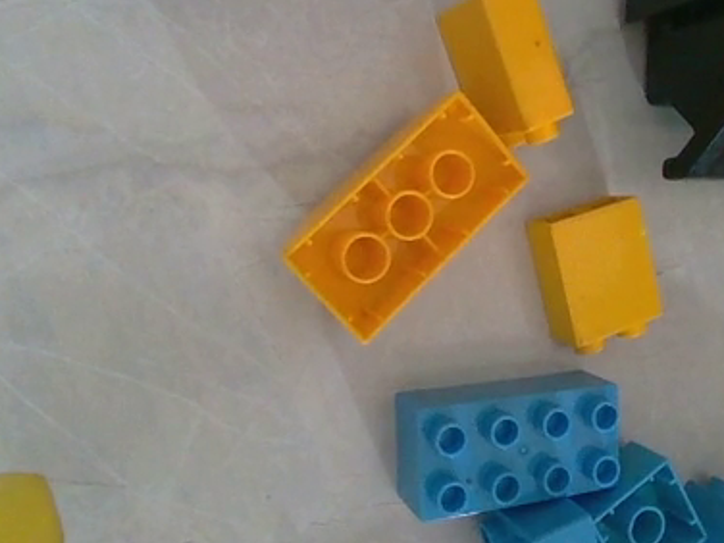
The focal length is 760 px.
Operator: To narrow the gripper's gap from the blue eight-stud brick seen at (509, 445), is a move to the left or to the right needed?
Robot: Right.
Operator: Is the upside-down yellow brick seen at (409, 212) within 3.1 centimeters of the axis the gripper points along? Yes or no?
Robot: Yes.
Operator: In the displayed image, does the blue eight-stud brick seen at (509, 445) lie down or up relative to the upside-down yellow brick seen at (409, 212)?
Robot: Down.
